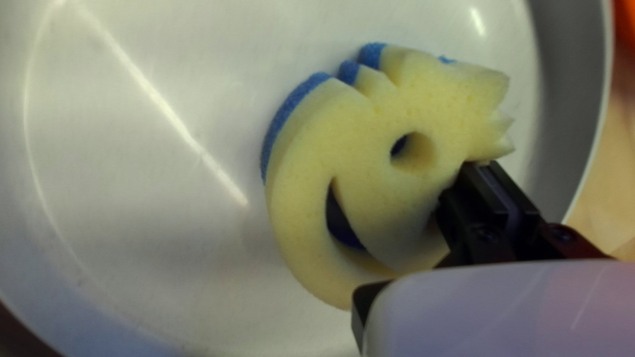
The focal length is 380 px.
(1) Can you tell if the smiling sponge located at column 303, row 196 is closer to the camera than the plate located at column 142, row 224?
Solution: Yes
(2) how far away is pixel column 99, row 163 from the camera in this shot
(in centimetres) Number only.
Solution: 14.8
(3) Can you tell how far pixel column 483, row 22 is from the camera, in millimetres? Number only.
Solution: 158
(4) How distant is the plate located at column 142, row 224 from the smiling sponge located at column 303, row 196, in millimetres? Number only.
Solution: 75
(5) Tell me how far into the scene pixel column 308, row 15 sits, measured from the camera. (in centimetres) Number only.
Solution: 14.4
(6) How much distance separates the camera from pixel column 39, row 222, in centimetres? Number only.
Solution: 14.8
